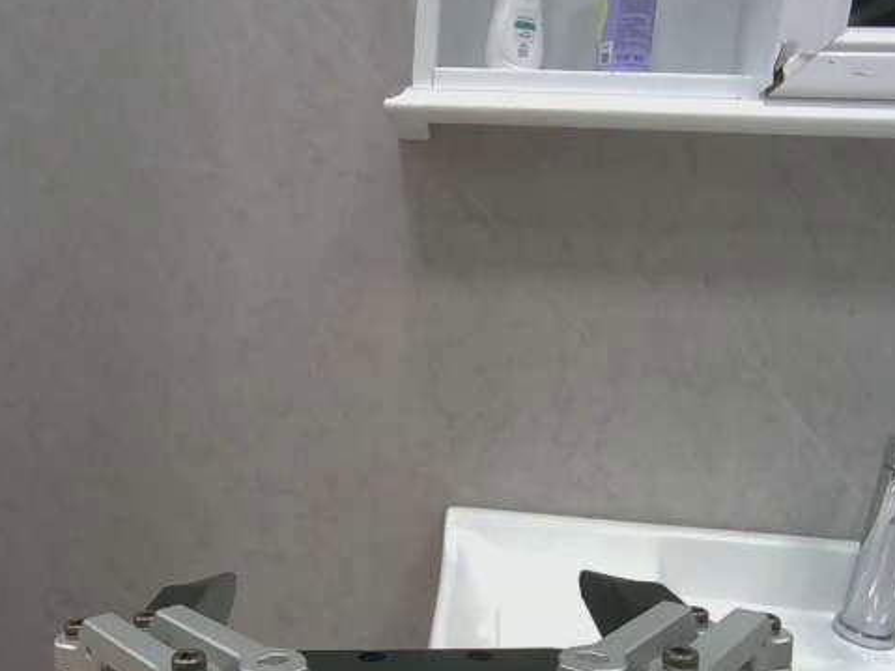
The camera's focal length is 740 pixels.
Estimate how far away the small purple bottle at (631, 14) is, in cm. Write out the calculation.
True span: about 4.1 cm
Opposite edges: (603, 12), (655, 16)
Apparent span = sqrt((655 - 603)^2 + (16 - 12)^2) = 52 px
Depth = focal length * true span / apparent span = 740 * 4.1 / 52 = 58.3 cm
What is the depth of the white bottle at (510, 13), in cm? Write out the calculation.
True span: about 3.9 cm
Opposite edges: (494, 13), (541, 14)
Apparent span = sqrt((541 - 494)^2 + (14 - 13)^2) = 47 px
Depth = focal length * true span / apparent span = 740 * 3.9 / 47 = 61.4 cm
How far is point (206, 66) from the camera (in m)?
0.709
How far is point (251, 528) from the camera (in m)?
0.807
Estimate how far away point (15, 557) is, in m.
0.855
